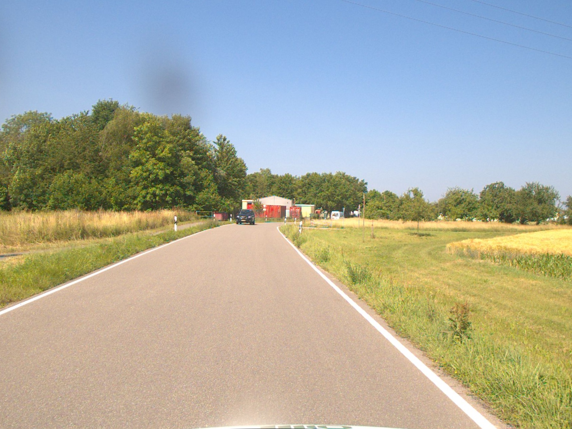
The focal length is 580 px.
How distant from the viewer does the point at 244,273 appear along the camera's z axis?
14.2 m

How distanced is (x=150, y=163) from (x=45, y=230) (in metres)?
46.3

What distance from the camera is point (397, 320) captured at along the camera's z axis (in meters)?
8.20

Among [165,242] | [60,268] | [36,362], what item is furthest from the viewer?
[165,242]

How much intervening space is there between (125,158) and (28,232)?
51731 mm

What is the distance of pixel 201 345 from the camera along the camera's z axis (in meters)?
6.48

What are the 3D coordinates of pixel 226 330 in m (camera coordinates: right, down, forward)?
(-0.76, 1.42, 7.37)

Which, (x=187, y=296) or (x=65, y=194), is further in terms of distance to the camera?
(x=65, y=194)

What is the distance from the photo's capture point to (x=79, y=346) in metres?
6.41

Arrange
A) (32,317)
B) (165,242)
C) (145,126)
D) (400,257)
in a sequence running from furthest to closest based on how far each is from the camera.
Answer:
(145,126)
(400,257)
(165,242)
(32,317)

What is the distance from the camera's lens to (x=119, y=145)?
78.9 metres

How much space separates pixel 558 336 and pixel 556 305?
393cm

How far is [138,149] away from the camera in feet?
250

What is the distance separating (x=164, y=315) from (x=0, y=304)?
10.2ft

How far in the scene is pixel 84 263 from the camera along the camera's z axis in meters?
14.3

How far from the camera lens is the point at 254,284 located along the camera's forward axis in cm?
1198

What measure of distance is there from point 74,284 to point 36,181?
203 ft

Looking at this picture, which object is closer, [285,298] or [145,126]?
[285,298]

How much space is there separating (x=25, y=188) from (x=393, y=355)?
225 feet

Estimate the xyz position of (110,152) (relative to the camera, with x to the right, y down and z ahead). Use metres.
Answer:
(-23.59, -7.93, 77.09)

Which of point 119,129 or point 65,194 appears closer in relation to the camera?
point 65,194

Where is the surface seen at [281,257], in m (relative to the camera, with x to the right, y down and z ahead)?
(-0.16, 1.40, 19.80)

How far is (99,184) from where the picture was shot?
7359cm
